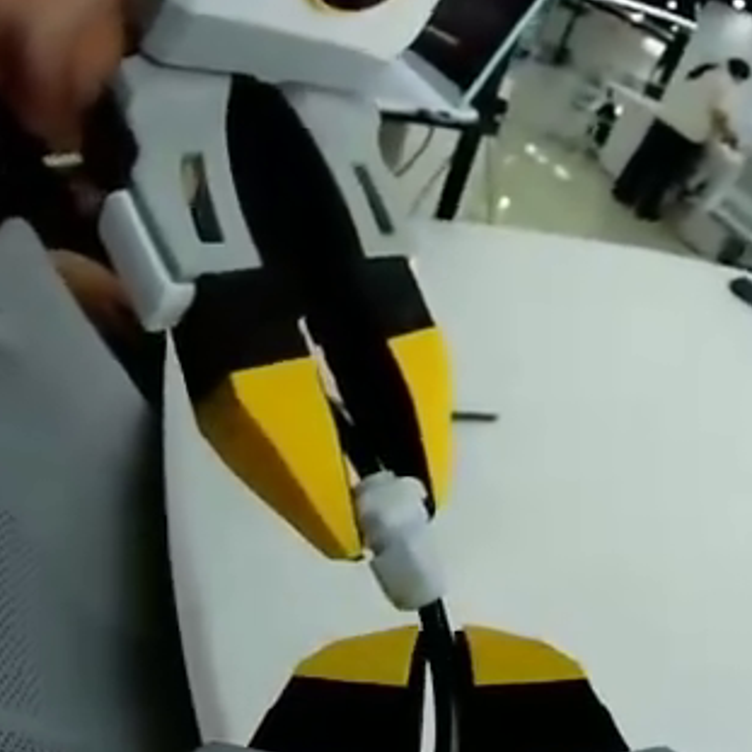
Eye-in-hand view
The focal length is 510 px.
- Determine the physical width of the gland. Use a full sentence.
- The real width of the gland is roughly 15 mm.
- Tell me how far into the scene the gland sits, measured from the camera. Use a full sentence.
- The depth of the gland is 108 mm.
